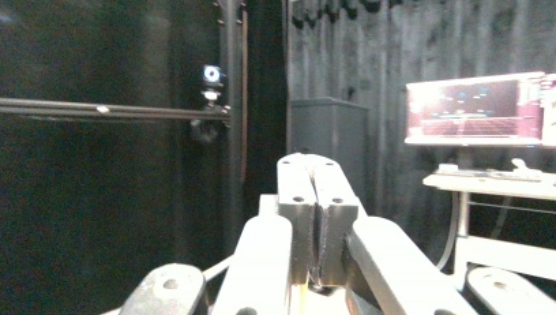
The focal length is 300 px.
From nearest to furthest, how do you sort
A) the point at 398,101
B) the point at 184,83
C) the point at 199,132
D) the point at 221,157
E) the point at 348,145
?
the point at 184,83, the point at 199,132, the point at 221,157, the point at 348,145, the point at 398,101

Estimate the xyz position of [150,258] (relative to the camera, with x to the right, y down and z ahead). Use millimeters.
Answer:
(-564, 447, 1310)

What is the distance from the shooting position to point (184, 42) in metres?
1.36

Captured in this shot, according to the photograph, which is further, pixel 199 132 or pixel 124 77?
pixel 199 132

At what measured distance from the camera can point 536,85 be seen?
54.80 inches

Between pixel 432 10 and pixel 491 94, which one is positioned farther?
pixel 432 10

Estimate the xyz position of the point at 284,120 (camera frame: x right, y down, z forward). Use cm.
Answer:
(3.3, -19.5, 157.7)

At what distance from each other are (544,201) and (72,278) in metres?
2.15

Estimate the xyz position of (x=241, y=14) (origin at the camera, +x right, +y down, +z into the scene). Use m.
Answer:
(-0.185, -0.734, 1.520)

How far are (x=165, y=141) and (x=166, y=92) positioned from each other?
0.717 feet

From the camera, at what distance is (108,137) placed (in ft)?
3.73

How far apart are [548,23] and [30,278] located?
248.0 centimetres

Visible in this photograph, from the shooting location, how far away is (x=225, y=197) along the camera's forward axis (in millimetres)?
1630

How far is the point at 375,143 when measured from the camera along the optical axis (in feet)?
6.80

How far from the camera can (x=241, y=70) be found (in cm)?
155.2

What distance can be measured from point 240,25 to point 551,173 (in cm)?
171.5

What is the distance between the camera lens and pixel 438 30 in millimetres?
1790

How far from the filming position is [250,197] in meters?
1.66

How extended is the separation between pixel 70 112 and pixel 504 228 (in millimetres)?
2104

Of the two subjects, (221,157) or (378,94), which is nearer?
(221,157)

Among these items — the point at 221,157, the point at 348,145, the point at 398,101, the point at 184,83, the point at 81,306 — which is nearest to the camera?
the point at 81,306

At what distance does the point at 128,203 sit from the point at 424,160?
1701 millimetres

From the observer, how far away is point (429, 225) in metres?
1.88
